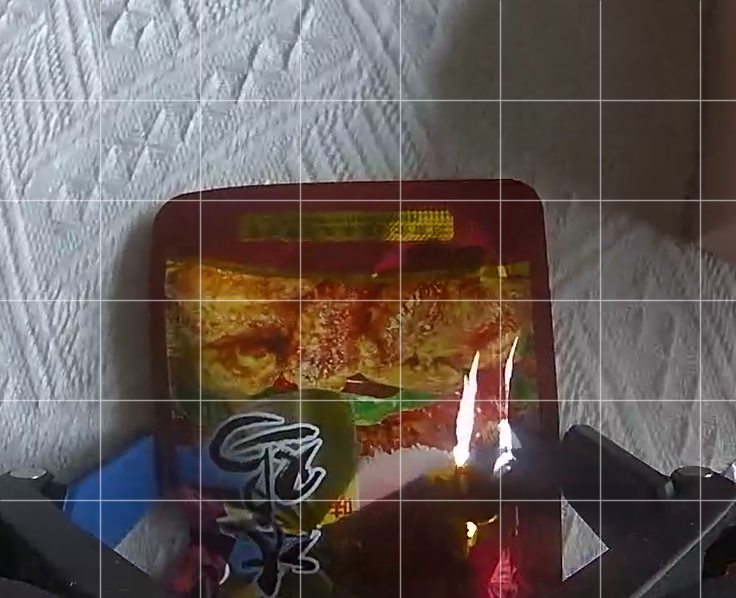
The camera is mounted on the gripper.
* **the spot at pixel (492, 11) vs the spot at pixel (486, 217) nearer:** spot at pixel (486, 217)
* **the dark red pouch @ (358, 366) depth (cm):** 13.8
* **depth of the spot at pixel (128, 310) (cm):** 15.9
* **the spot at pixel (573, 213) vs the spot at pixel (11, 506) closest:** spot at pixel (11, 506)
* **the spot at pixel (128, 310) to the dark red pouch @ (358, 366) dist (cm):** 6.4
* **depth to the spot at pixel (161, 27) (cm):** 17.5
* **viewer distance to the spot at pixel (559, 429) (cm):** 14.0
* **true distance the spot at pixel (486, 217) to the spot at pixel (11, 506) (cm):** 11.4
